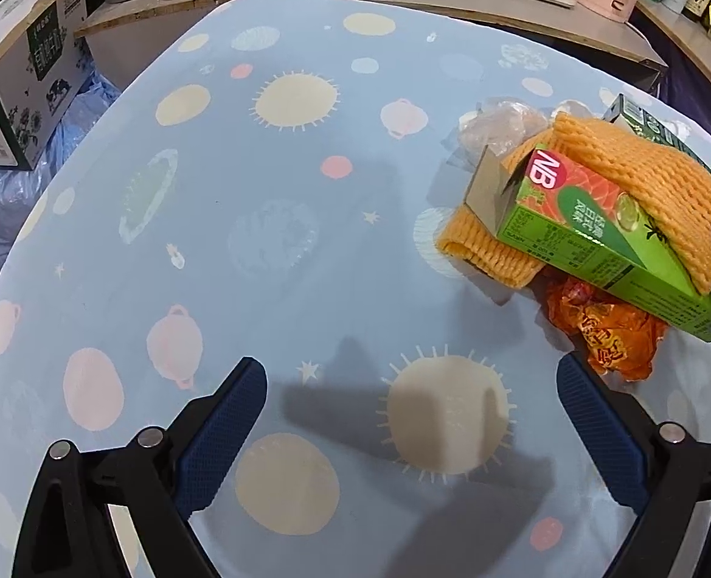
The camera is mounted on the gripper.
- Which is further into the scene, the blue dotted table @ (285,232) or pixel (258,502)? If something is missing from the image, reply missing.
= blue dotted table @ (285,232)
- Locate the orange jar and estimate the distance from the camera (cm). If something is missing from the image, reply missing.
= missing
